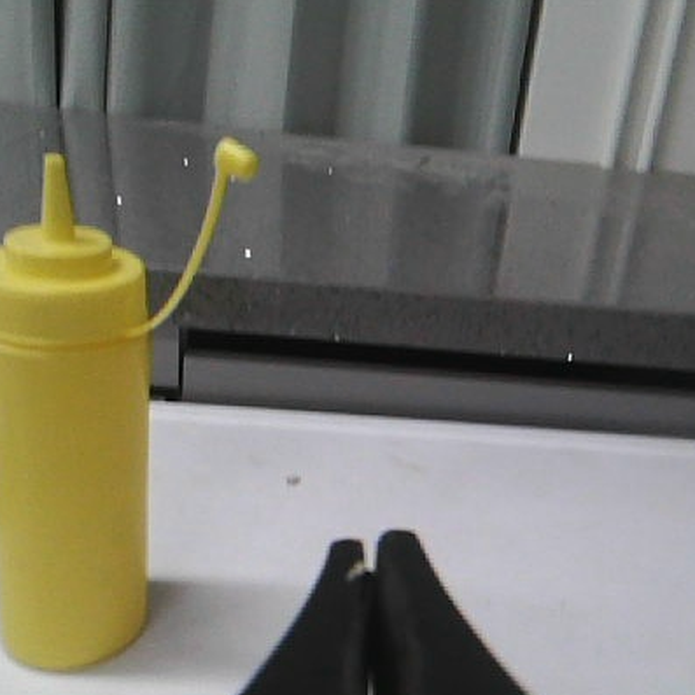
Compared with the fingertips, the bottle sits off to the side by 4 inches left.
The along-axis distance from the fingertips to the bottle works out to 7 inches.
